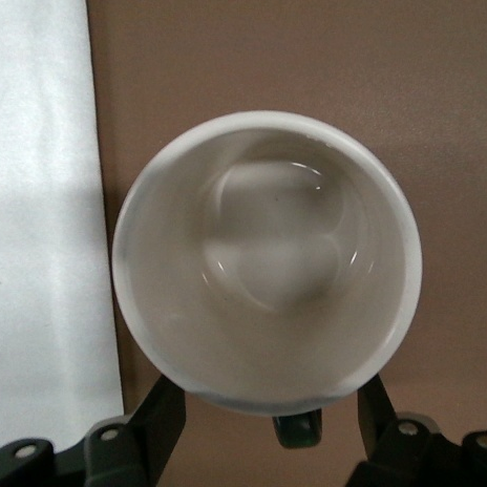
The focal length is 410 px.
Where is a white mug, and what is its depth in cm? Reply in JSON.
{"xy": [268, 246], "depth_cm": 20.8}
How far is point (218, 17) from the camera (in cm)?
19.4
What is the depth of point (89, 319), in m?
0.219
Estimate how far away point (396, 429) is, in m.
0.111
